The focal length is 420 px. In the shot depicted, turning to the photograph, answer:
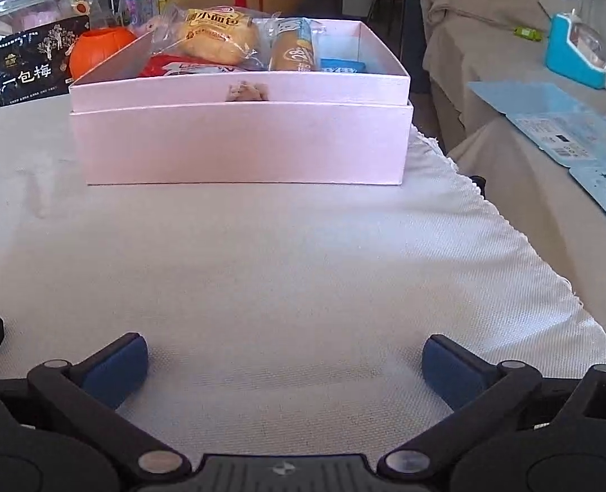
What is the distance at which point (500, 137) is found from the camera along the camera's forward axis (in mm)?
643

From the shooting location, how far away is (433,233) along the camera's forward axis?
0.21 m

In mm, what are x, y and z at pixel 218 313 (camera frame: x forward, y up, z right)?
(164, -27, -34)

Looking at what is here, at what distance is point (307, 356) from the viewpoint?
5.86 inches

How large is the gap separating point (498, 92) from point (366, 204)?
0.67 metres

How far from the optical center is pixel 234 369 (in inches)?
5.66

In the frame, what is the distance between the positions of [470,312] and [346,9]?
434.2cm

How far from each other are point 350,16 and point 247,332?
4.29 m

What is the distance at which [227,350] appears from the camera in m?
0.15

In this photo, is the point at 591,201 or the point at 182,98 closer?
the point at 182,98

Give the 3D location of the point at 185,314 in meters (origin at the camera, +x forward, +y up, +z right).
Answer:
(0.163, -0.028, -0.047)

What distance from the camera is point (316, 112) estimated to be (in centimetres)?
21.3

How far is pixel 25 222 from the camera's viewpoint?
0.685 feet

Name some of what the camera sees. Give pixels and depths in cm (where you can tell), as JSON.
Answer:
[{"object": "cloth-covered table", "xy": [256, 277], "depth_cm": 18.1}, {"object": "pale pink box", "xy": [242, 145], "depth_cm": 22.5}, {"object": "small blue packet", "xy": [342, 66]}, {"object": "grey-covered sofa", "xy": [504, 30]}, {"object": "blue-printed wrapper", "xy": [293, 49], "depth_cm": 27.3}, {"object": "red packet", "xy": [178, 67]}]

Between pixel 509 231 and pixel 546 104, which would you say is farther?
pixel 546 104

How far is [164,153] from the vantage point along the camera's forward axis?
0.745 feet

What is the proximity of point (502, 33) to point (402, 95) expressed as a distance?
1410mm

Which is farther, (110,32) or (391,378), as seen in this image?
(110,32)
